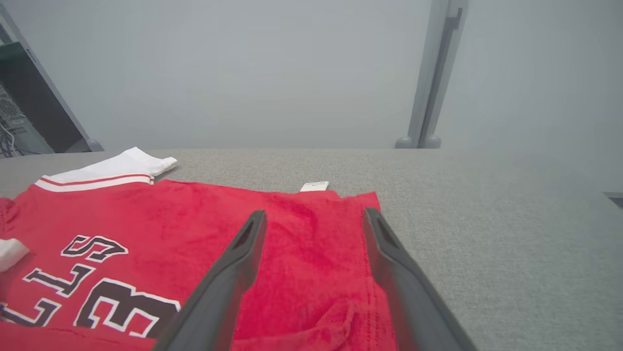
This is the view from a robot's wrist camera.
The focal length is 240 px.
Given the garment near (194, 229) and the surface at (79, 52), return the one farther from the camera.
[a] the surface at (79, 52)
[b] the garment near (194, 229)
[a] the surface at (79, 52)
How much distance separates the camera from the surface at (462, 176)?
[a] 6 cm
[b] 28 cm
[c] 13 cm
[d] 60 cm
[b] 28 cm
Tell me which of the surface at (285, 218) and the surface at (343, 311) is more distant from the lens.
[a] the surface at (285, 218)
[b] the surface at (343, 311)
[a] the surface at (285, 218)
